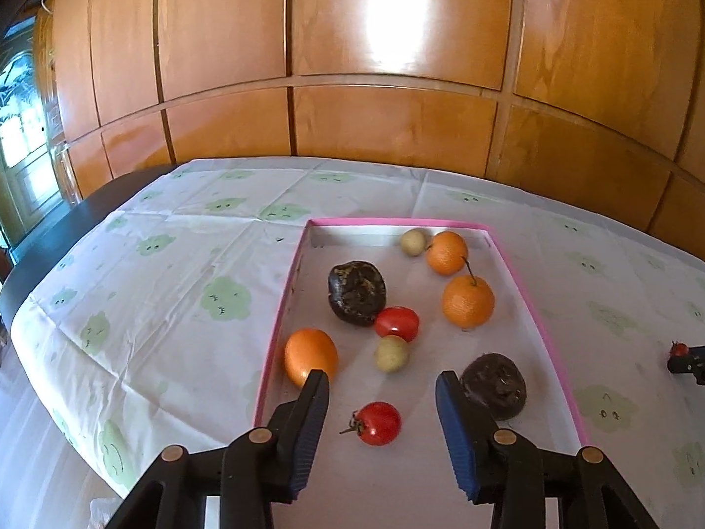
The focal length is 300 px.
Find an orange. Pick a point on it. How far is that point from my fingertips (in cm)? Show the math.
Where the fingertips would meet: at (380, 376), depth ≈ 13.1 cm
Orange: at (310, 348), depth ≈ 17.7 cm
Ahead = object depth - fingertip depth = 17.7 - 13.1 = 4.6 cm
Right of the fingertips ≈ -4.2 cm
Down from the fingertips ≈ -0.4 cm
Total distance = sqrt(ahead^2 + right^2 + down^2) = sqrt(4.6^2 + (-4.2)^2 + (-0.4)^2) = 6.2 cm
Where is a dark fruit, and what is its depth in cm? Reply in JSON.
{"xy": [491, 380], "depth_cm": 17.1}
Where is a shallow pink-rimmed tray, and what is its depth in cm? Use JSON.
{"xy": [381, 520], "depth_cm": 13.2}
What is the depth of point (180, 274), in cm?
27.2
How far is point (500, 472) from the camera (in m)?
0.06
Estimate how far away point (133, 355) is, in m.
0.19
